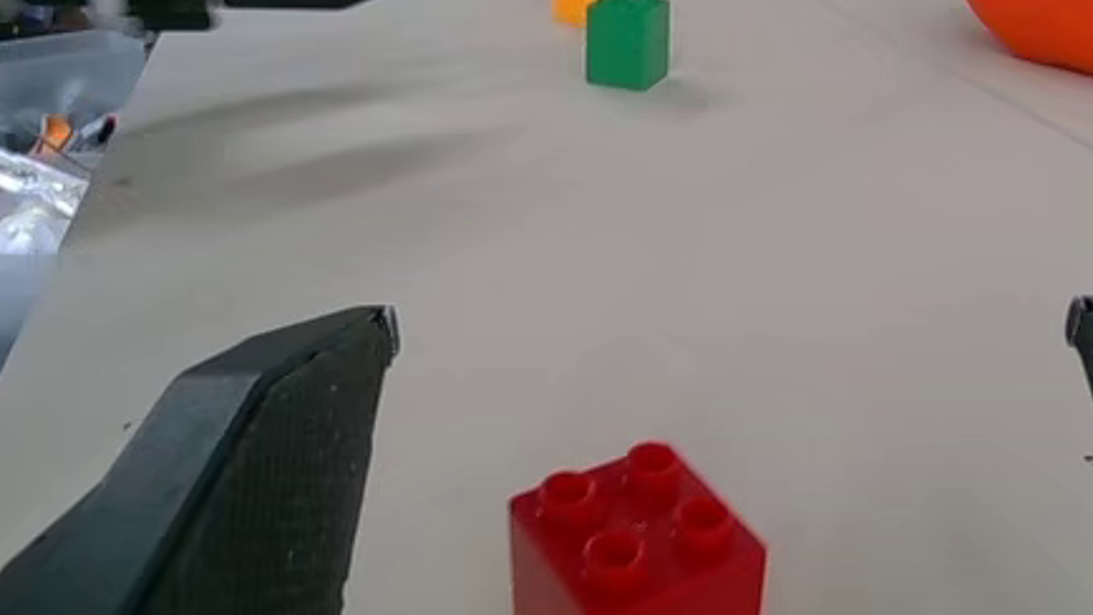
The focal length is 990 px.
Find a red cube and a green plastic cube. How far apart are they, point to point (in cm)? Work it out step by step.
Red cube: at (638, 575), depth ≈ 14.7 cm
Green plastic cube: at (625, 34), depth ≈ 46.8 cm
Offset across the image ≈ 15.4 cm
Depth offset = 46.8 - 14.7 = 32.1 cm
Total distance = √(offset across the image² + depth offset²) = √(15.4² + 32.1²) = 35.6 cm
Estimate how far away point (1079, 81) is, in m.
0.524
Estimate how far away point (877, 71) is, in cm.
52.3
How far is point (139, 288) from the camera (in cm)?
29.3
